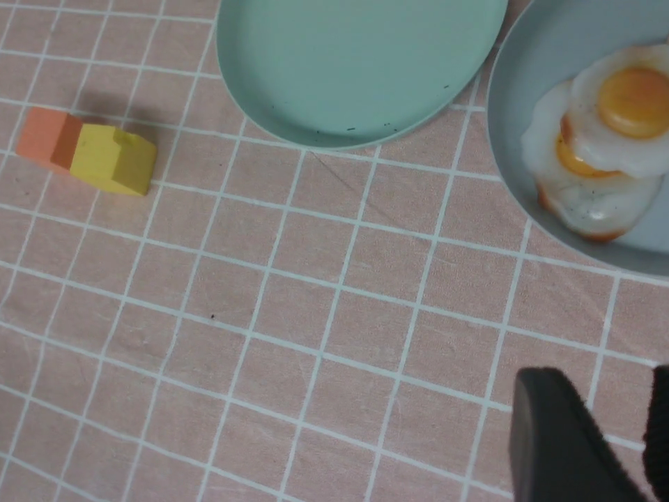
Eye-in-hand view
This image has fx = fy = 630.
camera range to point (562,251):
12.9 in
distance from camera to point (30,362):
17.1 in
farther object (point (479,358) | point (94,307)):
Point (94,307)
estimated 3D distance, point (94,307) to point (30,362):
2.4 in
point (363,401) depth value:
13.7 in
